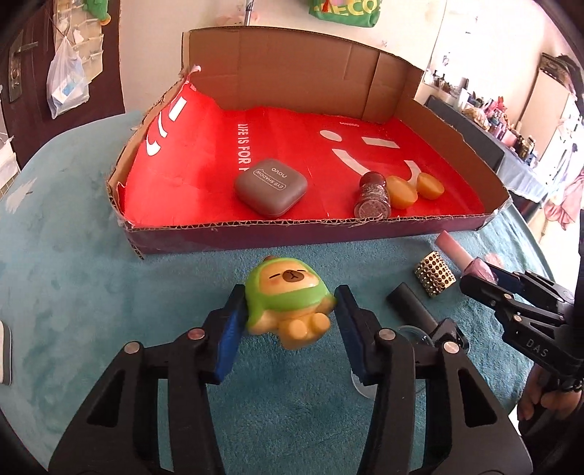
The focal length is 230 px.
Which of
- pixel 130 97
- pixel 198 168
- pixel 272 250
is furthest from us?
pixel 130 97

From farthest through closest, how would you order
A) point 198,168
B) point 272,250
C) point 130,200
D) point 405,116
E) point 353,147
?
1. point 405,116
2. point 353,147
3. point 198,168
4. point 272,250
5. point 130,200

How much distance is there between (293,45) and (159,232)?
0.301 metres

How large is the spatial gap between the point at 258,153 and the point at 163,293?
0.167m

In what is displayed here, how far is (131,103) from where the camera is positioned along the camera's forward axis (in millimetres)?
896

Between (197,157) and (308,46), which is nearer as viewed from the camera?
(197,157)

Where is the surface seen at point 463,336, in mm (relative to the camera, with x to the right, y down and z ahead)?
(120, 72, 109)

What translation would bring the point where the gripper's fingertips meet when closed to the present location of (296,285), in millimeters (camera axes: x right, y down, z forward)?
(3, -11, -31)

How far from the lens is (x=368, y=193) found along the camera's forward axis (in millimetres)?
173

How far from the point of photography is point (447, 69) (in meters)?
0.874

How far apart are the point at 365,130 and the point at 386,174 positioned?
129mm

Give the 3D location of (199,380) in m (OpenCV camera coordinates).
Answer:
(-0.028, 0.045, 0.055)

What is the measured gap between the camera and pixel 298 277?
0.103m

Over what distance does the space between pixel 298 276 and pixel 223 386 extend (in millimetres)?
72

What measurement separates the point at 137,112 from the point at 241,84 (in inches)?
8.20

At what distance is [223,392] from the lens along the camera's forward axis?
93 mm

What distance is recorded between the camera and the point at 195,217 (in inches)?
5.96

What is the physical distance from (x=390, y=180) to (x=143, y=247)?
0.218 metres

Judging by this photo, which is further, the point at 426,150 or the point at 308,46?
the point at 426,150

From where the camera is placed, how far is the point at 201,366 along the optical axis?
0.205 feet

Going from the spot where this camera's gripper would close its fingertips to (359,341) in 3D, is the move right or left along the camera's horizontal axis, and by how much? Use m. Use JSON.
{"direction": "right", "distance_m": 0.027}

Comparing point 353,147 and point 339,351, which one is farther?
point 353,147

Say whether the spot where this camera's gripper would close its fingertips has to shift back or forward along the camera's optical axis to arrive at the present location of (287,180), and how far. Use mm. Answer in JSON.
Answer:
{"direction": "forward", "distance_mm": 42}

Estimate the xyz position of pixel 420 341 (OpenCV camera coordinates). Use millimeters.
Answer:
(86, 72, 118)

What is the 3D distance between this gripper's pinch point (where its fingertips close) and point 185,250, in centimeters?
7.3

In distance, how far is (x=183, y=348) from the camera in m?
0.066

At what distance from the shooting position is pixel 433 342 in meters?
0.108
